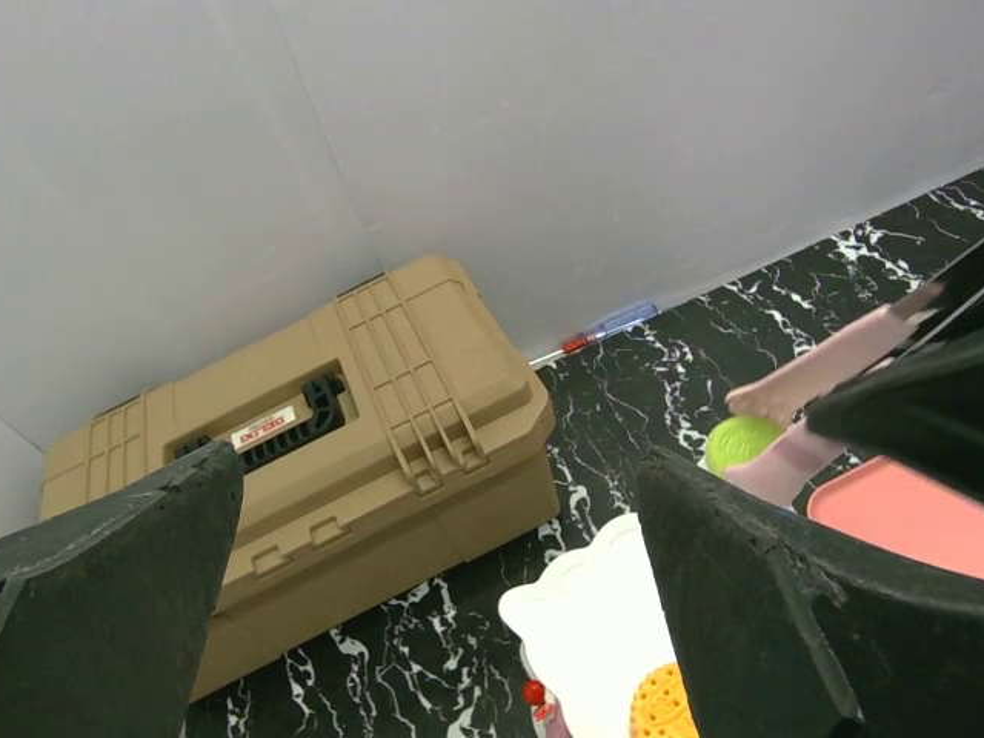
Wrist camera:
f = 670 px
You're trying to reach the tan case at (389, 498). Move left or right?
Answer:
left
how much further does the gripper need to advance to be level with the tan case
Answer:
164 mm
